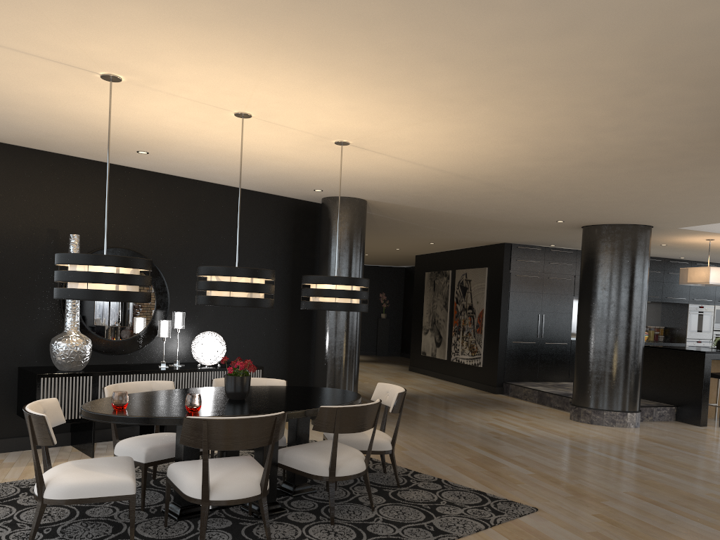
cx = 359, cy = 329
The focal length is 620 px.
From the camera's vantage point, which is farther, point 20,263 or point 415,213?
point 415,213

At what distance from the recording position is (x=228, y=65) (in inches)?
133

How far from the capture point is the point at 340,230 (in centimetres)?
728

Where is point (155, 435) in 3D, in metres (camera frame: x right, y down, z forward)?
(-1.50, 0.78, 4.55)

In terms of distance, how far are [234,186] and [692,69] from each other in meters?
4.93

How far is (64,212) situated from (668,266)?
11.1 m

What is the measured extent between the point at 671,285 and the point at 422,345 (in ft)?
17.2

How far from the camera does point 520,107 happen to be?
3.83m

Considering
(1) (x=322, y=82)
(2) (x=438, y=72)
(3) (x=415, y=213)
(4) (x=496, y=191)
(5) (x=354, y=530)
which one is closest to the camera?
(2) (x=438, y=72)

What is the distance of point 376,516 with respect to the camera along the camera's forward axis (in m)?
4.28

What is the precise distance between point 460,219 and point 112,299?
6.02 metres

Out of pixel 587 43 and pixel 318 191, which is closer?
pixel 587 43

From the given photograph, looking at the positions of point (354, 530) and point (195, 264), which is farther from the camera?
point (195, 264)

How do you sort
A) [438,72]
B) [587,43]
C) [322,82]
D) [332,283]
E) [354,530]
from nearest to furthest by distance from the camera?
1. [587,43]
2. [438,72]
3. [322,82]
4. [354,530]
5. [332,283]

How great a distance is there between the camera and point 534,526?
4294 millimetres

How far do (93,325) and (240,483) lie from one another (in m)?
3.18

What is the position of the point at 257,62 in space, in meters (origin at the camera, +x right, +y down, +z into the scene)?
(-0.55, -1.43, 3.33)

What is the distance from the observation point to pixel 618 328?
8366 mm

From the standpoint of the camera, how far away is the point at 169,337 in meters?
6.56

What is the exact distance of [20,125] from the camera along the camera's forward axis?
4829 mm

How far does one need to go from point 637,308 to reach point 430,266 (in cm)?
603

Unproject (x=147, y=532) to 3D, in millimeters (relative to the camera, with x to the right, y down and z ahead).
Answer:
(-1303, 1244, 3802)

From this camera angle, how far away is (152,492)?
179 inches
